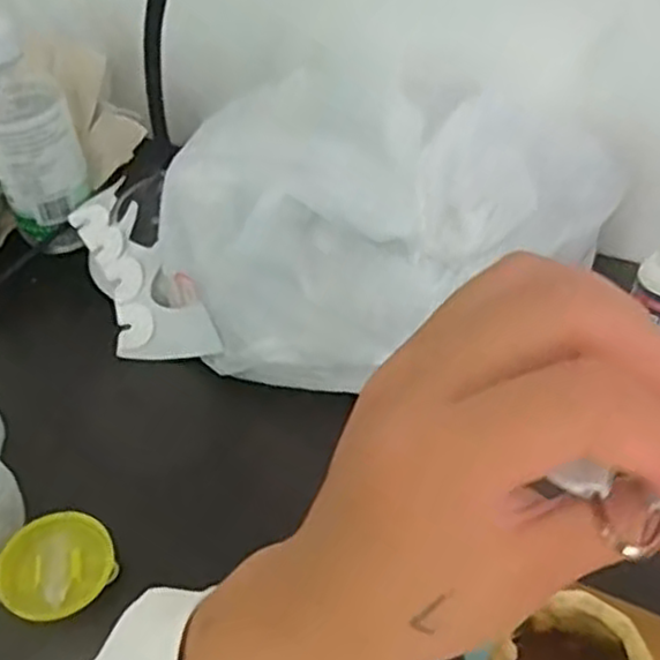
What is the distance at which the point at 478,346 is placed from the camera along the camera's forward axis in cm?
18.1

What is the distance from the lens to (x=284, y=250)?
52.6cm

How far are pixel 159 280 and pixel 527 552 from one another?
1.468 ft

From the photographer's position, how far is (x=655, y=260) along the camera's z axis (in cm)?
48.5

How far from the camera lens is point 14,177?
2.046 feet

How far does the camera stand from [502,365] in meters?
0.175

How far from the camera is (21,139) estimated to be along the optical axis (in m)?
0.606

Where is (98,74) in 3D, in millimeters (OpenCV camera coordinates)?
(-182, -197, 649)

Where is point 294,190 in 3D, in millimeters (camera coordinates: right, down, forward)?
(-24, -90, 550)

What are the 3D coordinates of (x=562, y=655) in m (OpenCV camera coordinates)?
(0.114, 0.161, 0.394)

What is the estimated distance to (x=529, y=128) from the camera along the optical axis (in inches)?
20.24

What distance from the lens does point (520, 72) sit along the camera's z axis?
596 mm

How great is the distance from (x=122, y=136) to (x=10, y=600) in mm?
418

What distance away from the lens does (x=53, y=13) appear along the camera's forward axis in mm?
678
